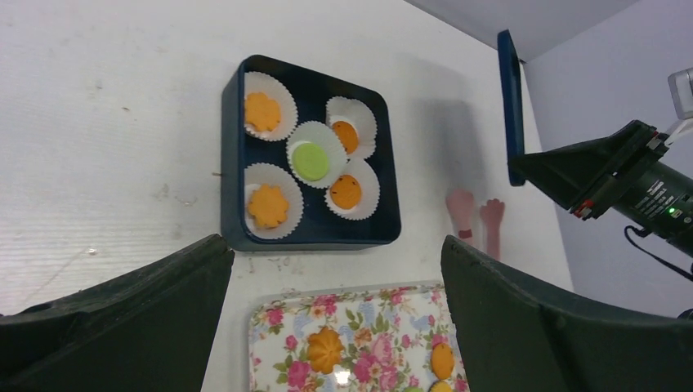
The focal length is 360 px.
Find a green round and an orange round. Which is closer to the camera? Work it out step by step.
Green round: at (309, 157), depth ≈ 40.6 cm
Orange round: at (342, 128), depth ≈ 44.7 cm
Compare the depths: 40.6 < 44.7
Answer: green round
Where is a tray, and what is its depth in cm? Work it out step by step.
Pixel: (306, 83)
Edges: (221, 152), (392, 152)
Apparent size = 392 - 221 = 171 px
True size ≈ 19.5 cm
Distance = focal length · true size / apparent size = 360 · 19.5 / 171 = 41.1 cm
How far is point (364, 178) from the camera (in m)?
0.43
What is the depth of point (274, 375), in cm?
33.2
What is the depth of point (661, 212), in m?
0.31
